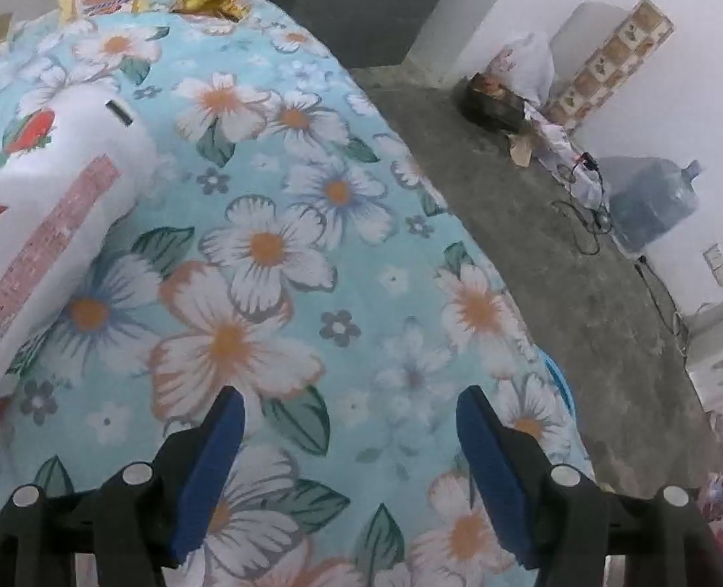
The grey cabinet at <345, 4> and the blue floral cloth at <278, 262>: which of them is farther from the lens? Answer in a sentence.

I'd go with the grey cabinet.

The point at <131, 80> and the concrete floor at <576, 275>: which of them is farther from the lens? Answer in a sentence.

I'd go with the concrete floor at <576, 275>.

The point at <596, 247> and the point at <249, 162>: which of them is farther from the lens? Answer in a sentence.

I'd go with the point at <596, 247>.

The point at <375, 563> and the point at <675, 138>: which of them is farther from the lens? Answer in a sentence.

I'd go with the point at <675, 138>.

The point at <600, 143> and the point at <2, 346>: which of them is farther from the lens? Answer in a sentence.

I'd go with the point at <600, 143>.

Checking: how far is the concrete floor at <576, 275> from the blue floral cloth at <278, 262>? (in millimeters) Roughly is fine. Tell me briefly.

Roughly 1160 mm.

